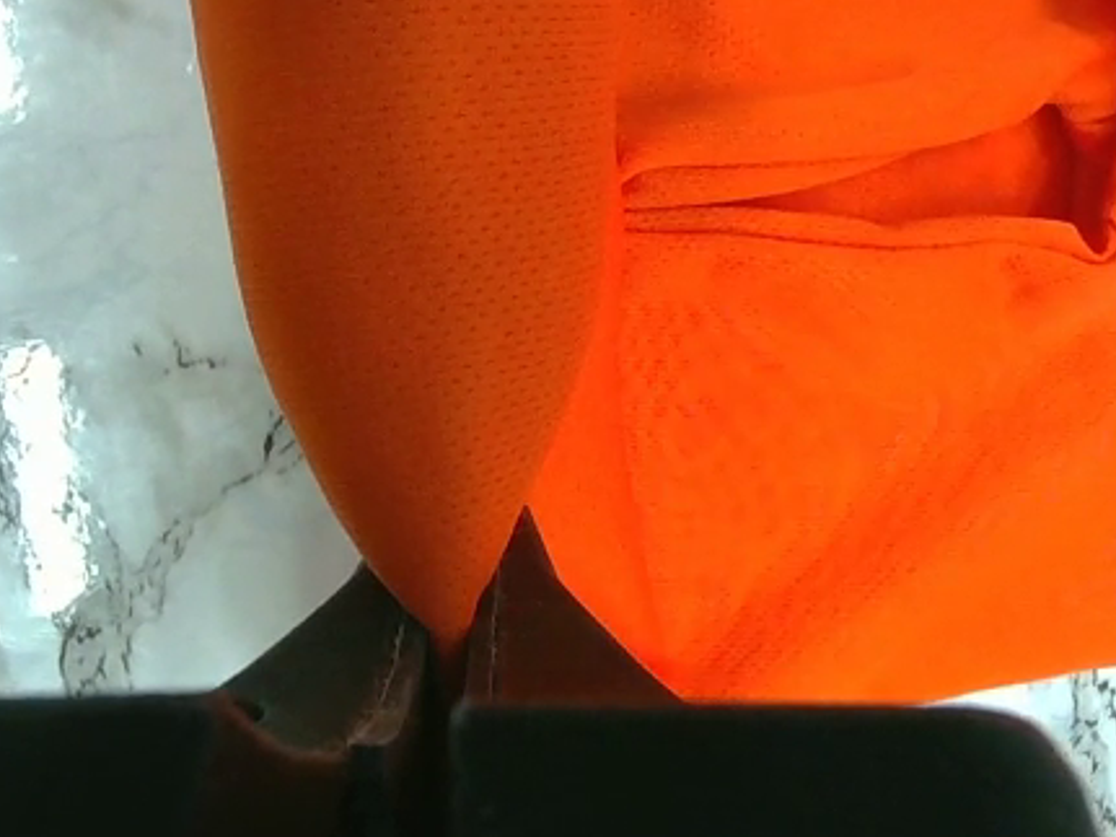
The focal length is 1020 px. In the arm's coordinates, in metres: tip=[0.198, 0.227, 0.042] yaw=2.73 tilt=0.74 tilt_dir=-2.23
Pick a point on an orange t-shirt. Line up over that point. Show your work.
Orange t-shirt: pixel (780, 172)
Spot straight below the gripper: (443, 480)
Error right in the image ≈ 0.057 m
Error up in the image ≈ 0.050 m
Image right, in the arm's axes = (cos(yaw), sin(yaw)) = (cos(2.73), sin(2.73)) = (-0.916, 0.400)
Image up, in the arm's axes = (-sin(yaw), cos(yaw)) = (-0.400, -0.916)
Move = error right * image right + error up * image up = 0.057 * (-0.916, 0.400) + 0.050 * (-0.400, -0.916) = (-0.072, -0.023) m
New position = tip + move = (0.198, 0.227) + (-0.072, -0.023) = (0.126, 0.204) m
Length of the move = sqrt((-0.072)^2 + (-0.023)^2) = 0.076 m
Lined up before the move (within 0.02 m)? 0.076 >= 0.02, so no
